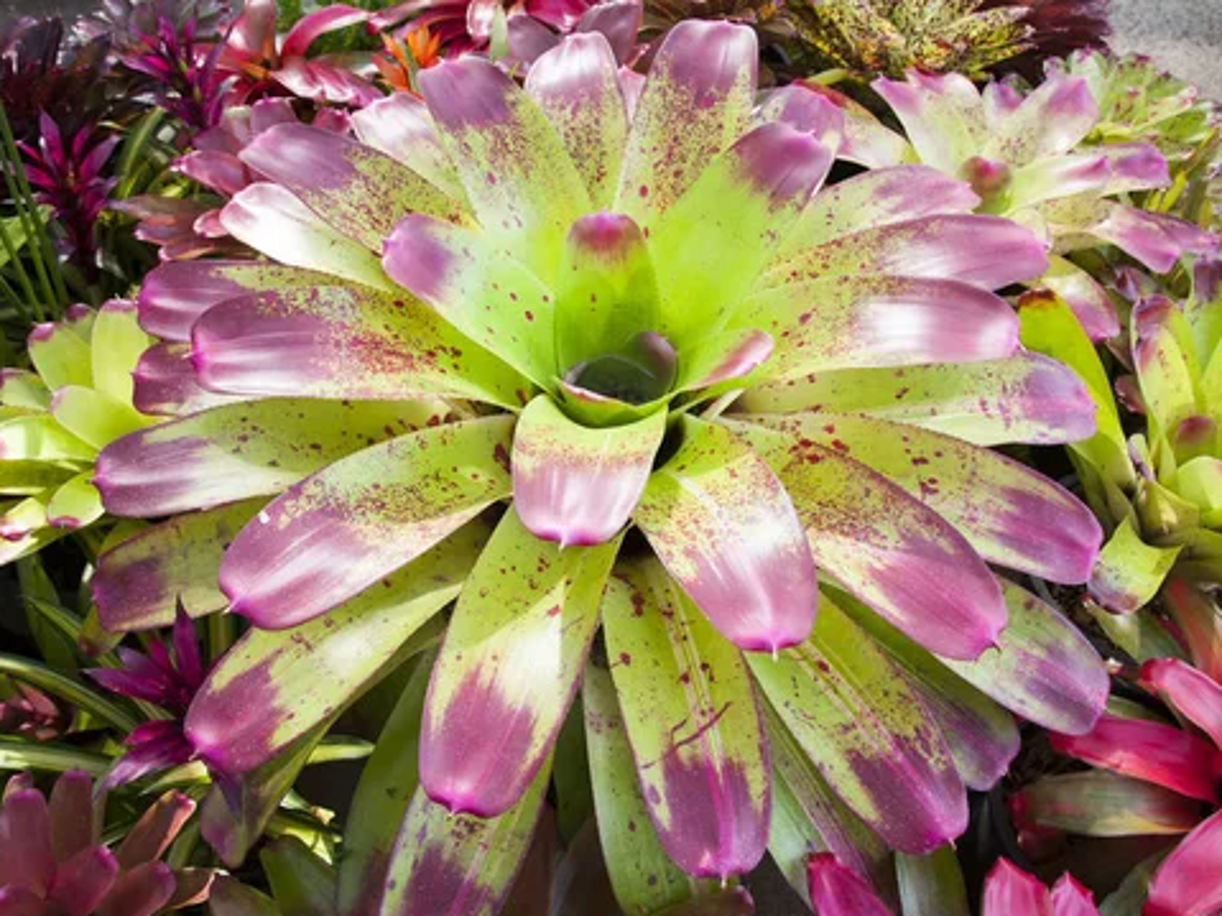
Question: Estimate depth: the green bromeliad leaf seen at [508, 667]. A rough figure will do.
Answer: ~33in

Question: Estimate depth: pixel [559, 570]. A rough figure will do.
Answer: ~35in

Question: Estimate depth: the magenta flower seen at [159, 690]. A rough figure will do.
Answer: ~42in

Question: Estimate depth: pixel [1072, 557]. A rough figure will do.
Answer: ~35in

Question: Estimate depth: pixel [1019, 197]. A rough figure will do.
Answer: ~50in

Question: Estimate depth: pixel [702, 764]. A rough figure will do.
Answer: ~34in

